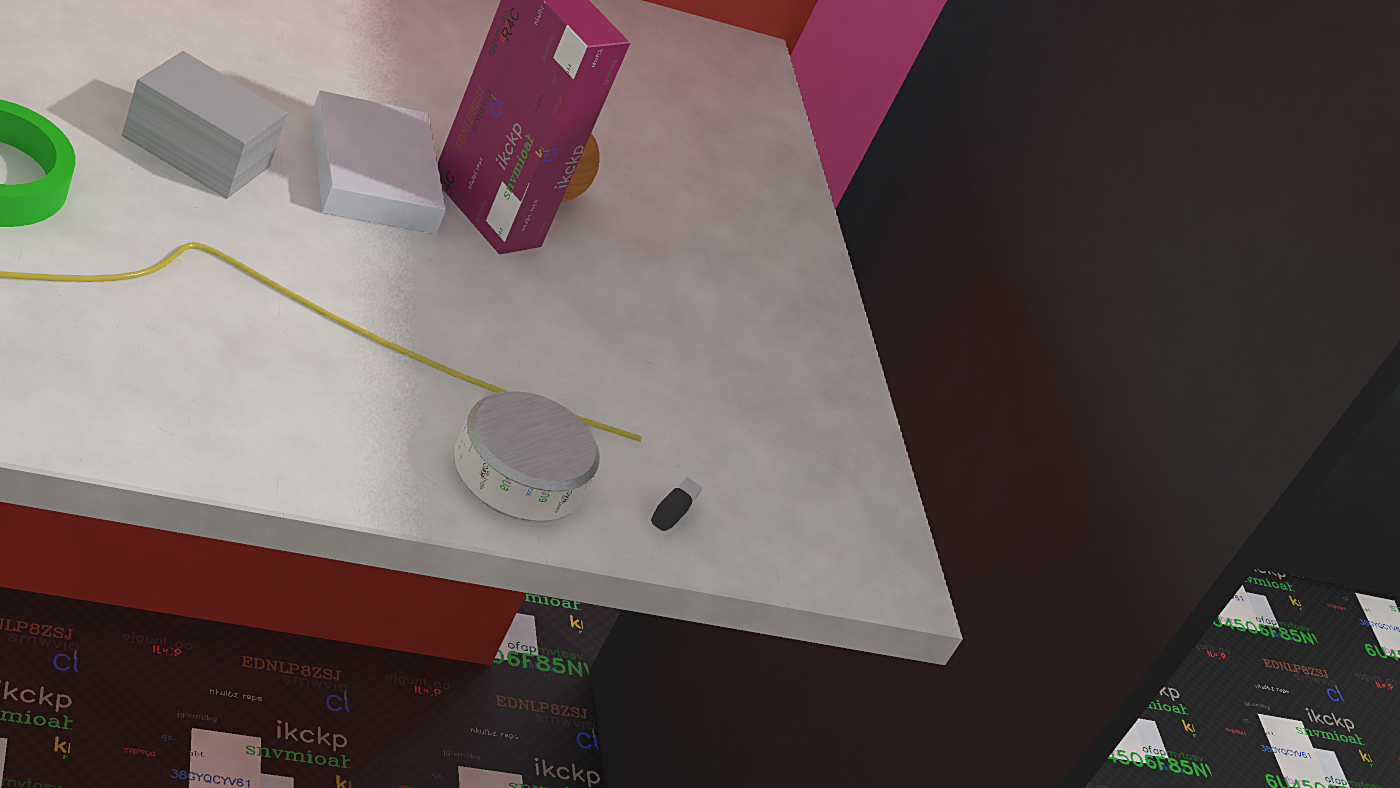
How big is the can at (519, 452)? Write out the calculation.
Physical size ≈ 8.3 cm
Endpoints: (464, 425), (588, 487)
Size in pixels = √((588 - 464)² + (487 - 425)²) = 139 px
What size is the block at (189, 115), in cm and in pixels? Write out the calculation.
Physical size ≈ 10.1 cm
Endpoints: (136, 83), (270, 163)
Size in pixels = √((270 - 136)² + (163 - 83)²) = 156 px
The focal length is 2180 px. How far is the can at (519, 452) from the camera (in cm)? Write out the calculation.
Distance from the camera = focal length · physical size / size in pixels = 2180 · 8.3 / 139 = 130.2 cm
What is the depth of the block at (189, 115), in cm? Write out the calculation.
Distance from the camera = focal length · physical size / size in pixels = 2180 · 10.1 / 156 = 141.1 cm
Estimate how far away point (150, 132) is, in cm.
143.3
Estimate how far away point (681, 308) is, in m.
1.54
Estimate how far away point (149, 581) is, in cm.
224.4
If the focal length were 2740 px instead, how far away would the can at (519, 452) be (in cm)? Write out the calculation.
Distance from the camera = focal length · physical size / size in pixels = 2740 · 8.3 / 139 = 163.6 cm
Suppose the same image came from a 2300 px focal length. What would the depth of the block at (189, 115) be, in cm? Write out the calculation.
Distance from the camera = focal length · physical size / size in pixels = 2300 · 10.1 / 156 = 148.9 cm
